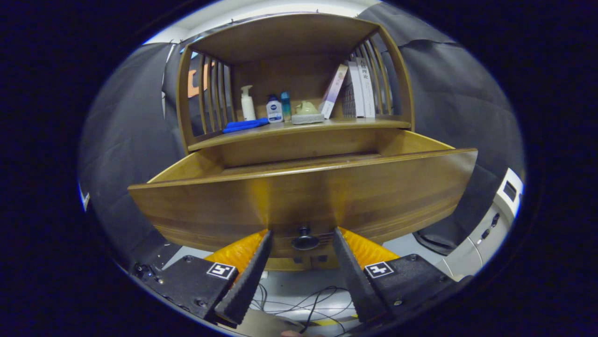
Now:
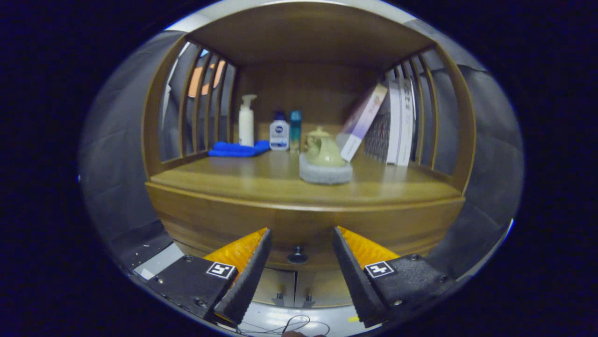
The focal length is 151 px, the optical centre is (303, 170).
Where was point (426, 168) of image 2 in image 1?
[386, 115]
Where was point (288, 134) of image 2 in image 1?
[281, 110]
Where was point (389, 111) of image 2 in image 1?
[351, 81]
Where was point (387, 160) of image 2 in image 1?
[357, 114]
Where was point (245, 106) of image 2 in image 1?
[245, 94]
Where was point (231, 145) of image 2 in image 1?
[240, 122]
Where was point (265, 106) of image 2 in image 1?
[259, 93]
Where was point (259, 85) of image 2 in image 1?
[253, 78]
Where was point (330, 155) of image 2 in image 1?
[309, 109]
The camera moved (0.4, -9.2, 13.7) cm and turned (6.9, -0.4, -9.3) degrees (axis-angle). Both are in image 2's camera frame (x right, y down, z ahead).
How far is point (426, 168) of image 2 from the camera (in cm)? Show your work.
Match in image 1: (386, 115)
Lens distortion: too large to triangulate
Depth by eye ≈ 24.5 cm
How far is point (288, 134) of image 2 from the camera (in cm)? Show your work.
Match in image 1: (281, 110)
Lens distortion: too large to triangulate
Depth by eye ≈ 44.4 cm
